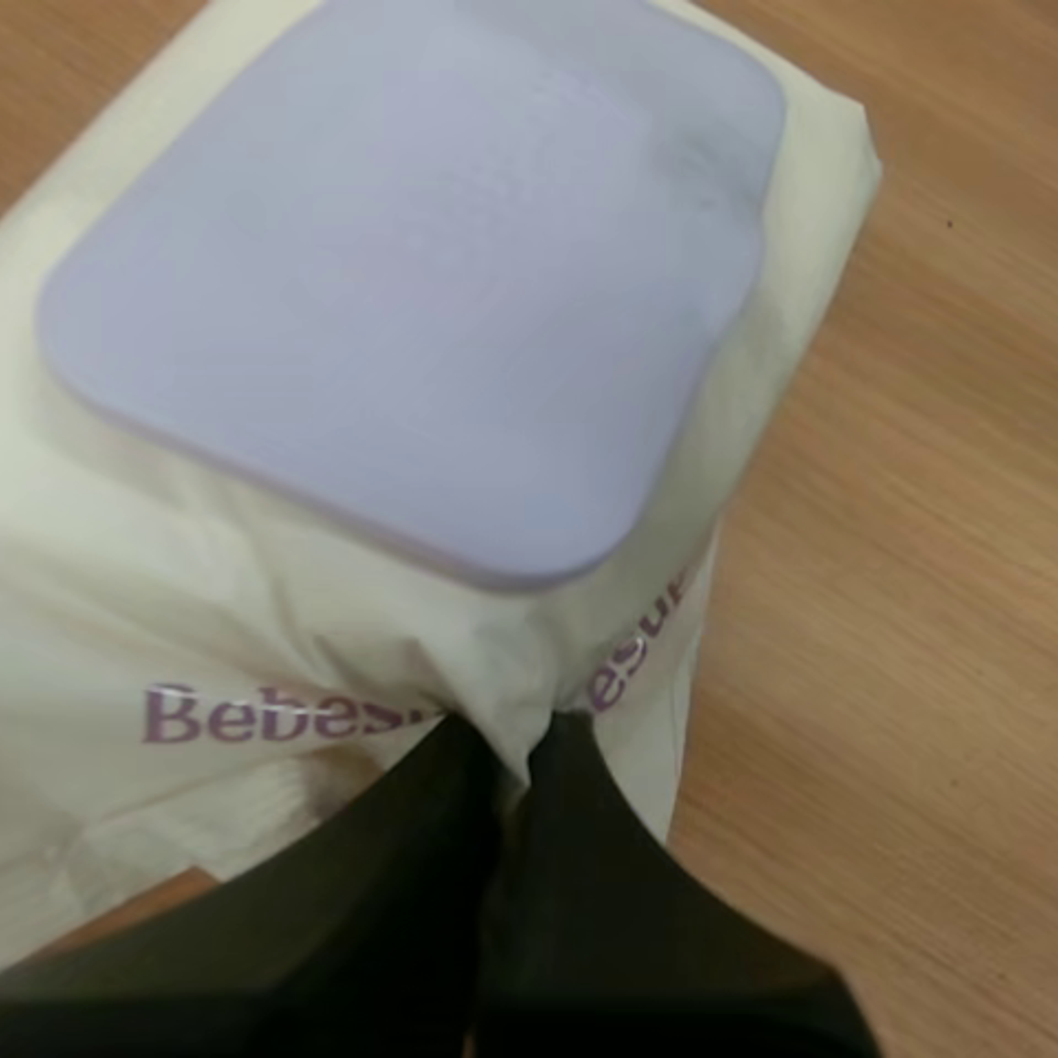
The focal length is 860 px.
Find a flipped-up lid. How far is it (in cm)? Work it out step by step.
Pixel: (426, 285)
Edges: (195, 121), (705, 368)
Size in the image = sqrt((705 - 195)**2 + (368 - 121)**2) = 567 px
True size ~ 7.9 cm
Distance from the camera = focal length * true size / size in the image = 860 * 7.9 / 567 = 12.0 cm
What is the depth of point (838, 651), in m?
0.197
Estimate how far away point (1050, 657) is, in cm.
21.2
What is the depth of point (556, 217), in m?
0.122
